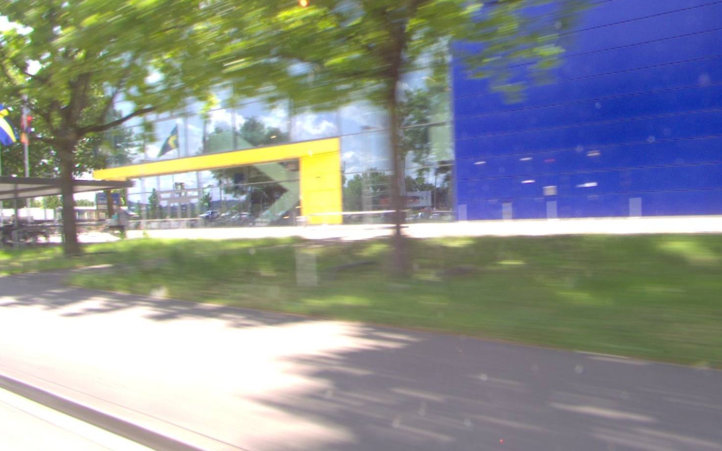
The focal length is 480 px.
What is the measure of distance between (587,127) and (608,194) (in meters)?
3.09

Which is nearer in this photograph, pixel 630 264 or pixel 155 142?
pixel 630 264

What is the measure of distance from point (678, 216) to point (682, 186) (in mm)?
1226

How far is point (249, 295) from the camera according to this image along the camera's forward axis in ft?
25.9

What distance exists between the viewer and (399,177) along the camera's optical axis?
337 inches

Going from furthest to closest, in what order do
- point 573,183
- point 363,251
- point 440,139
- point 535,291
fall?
point 440,139
point 573,183
point 363,251
point 535,291

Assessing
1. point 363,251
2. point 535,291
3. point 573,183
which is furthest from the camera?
point 573,183

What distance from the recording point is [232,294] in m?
7.88

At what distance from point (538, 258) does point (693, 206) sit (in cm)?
1358

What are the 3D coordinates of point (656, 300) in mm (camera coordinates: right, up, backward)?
(3861, -947, -5977)

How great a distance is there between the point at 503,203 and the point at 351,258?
14.1 m

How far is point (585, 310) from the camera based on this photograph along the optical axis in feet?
19.6

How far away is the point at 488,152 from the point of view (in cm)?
2379

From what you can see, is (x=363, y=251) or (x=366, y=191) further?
(x=366, y=191)

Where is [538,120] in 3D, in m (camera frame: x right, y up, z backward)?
(8.51, 4.86, -22.32)

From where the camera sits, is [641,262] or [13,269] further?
[13,269]

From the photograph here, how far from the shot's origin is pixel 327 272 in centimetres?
888

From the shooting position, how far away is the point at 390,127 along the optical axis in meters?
8.56

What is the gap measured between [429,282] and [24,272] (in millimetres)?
10689

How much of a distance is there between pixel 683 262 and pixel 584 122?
14740mm

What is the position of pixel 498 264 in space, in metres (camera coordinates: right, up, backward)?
(2.84, -0.77, -9.70)

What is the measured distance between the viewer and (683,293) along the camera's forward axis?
21.2 feet

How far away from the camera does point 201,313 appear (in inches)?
279
